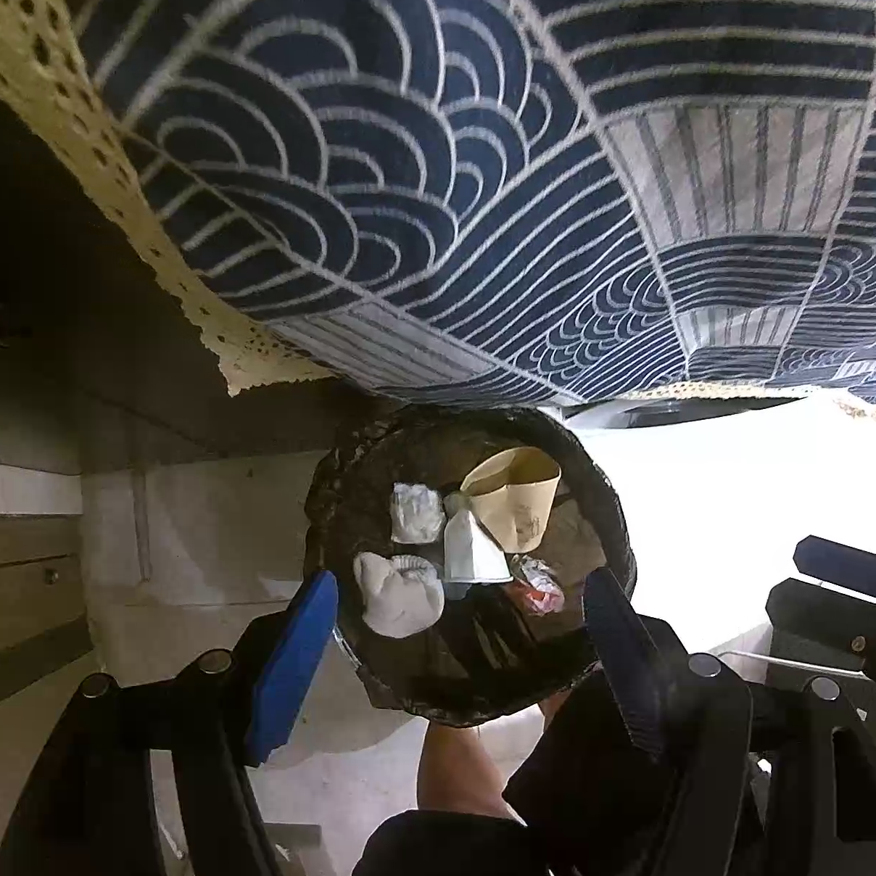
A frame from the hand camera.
The brown paper cup width?
=> 8.2 cm.
How far away does the brown paper cup sit from the point where this was shot?
=> 37.0 cm.
Range to the blue patterned cloth at <491, 189>?
=> 8.8 cm.
